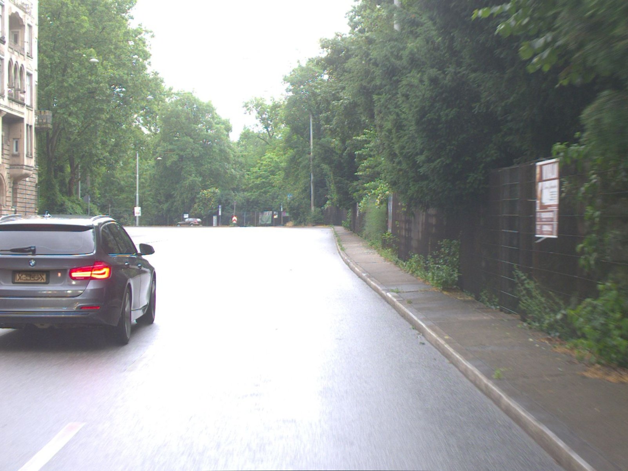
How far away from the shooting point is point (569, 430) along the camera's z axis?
8.65m

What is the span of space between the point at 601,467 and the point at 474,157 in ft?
38.9

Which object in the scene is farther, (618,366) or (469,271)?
(469,271)

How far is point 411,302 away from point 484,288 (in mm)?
1159

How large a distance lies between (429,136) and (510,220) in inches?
74.7

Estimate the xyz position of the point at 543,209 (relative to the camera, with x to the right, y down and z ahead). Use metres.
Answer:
(2.65, -0.30, 15.58)

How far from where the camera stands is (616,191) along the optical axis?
1229cm

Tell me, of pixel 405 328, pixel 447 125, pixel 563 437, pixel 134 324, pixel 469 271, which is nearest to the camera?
pixel 563 437

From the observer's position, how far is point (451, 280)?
881 inches

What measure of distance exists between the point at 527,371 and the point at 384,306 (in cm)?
972

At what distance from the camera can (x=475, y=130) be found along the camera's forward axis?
62.0 feet

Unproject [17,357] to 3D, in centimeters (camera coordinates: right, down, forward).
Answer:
(-302, 124, 1370)

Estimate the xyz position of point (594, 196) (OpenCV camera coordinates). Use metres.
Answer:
(2.60, -0.36, 12.49)

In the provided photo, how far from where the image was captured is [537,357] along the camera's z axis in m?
12.7

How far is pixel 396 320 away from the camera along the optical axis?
61.6 feet

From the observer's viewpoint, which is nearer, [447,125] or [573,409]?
[573,409]

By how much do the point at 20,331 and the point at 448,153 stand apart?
24.8 ft

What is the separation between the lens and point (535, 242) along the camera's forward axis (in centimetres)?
1636

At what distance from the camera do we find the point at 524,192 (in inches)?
673

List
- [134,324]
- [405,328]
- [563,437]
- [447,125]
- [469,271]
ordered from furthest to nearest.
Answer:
[469,271] → [447,125] → [405,328] → [134,324] → [563,437]

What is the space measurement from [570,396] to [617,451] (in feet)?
7.54

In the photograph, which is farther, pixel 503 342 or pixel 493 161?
pixel 493 161

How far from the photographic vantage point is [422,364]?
13.3 m
